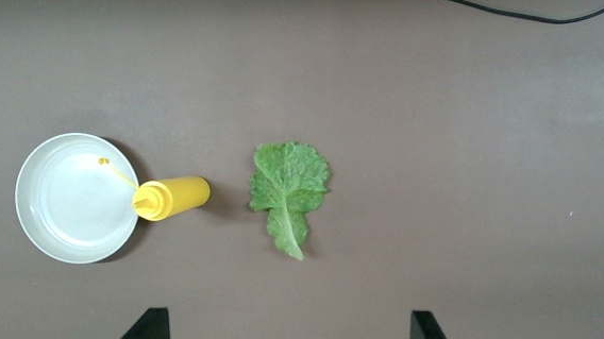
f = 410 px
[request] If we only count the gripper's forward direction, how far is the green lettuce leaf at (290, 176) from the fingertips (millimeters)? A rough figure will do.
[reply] approximately 436 mm
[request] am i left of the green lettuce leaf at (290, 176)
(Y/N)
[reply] N
